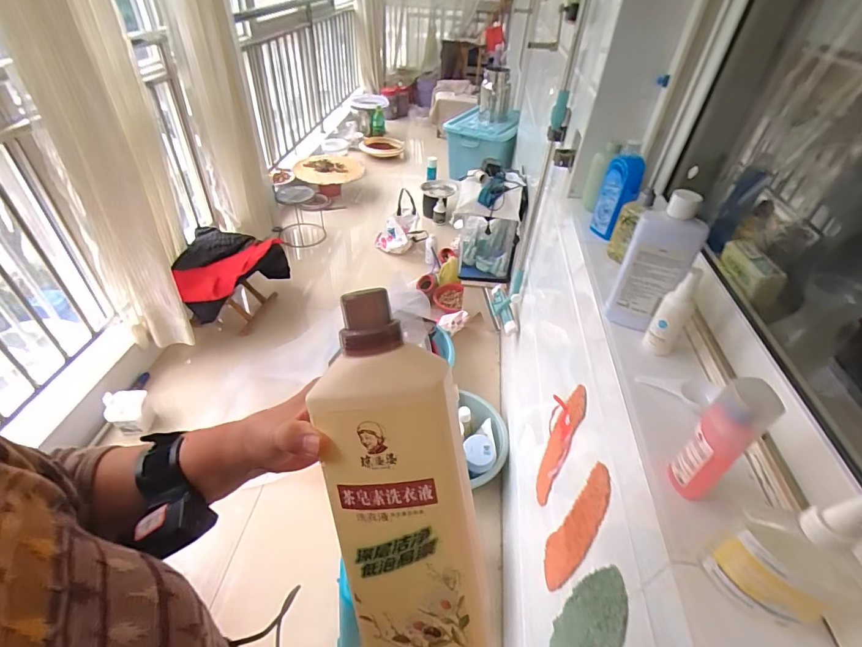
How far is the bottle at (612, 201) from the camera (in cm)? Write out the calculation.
Endpoints: (632, 153), (603, 239)
Real size ≈ 17.7 cm
Apparent size = √((632 - 603)² + (239 - 153)²) = 91 px
Focal length ≈ 420 px
Depth = focal length · real size / apparent size = 420 · 17.7 / 91 = 81.7 cm
